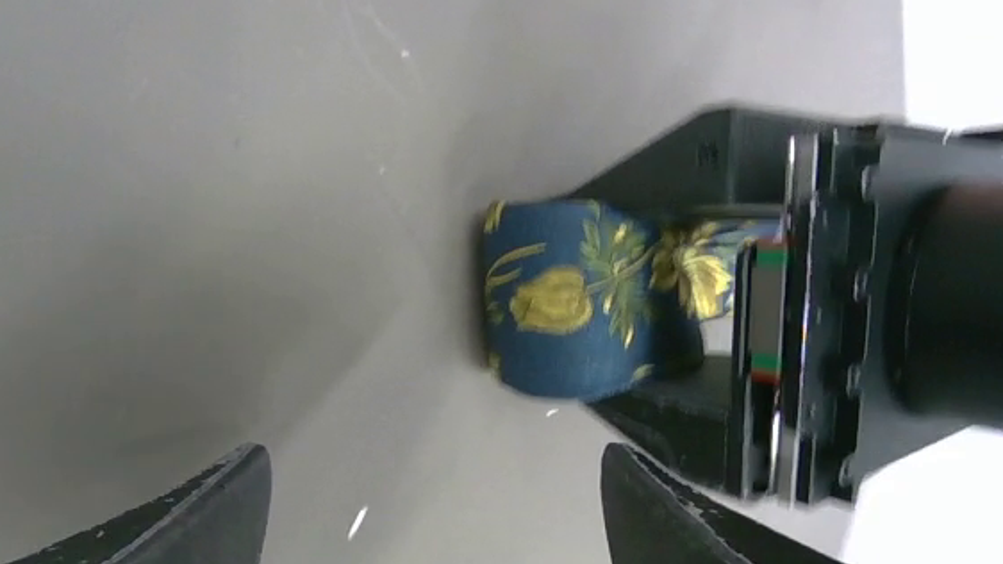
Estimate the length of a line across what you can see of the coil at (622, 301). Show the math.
Physical size: about 4.4 cm
Opposite edges: (613, 393), (631, 217)
Apparent size = sqrt((631 - 613)^2 + (393 - 217)^2) = 177 px
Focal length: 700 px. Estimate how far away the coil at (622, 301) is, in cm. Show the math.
Distance from the camera = focal length * physical size / apparent size = 700 * 4.4 / 177 = 17.4 cm
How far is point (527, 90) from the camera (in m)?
0.21
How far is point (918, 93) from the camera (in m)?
0.59
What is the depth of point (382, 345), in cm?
18.4
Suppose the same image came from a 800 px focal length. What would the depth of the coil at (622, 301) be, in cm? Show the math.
Distance from the camera = focal length * physical size / apparent size = 800 * 4.4 / 177 = 19.9 cm
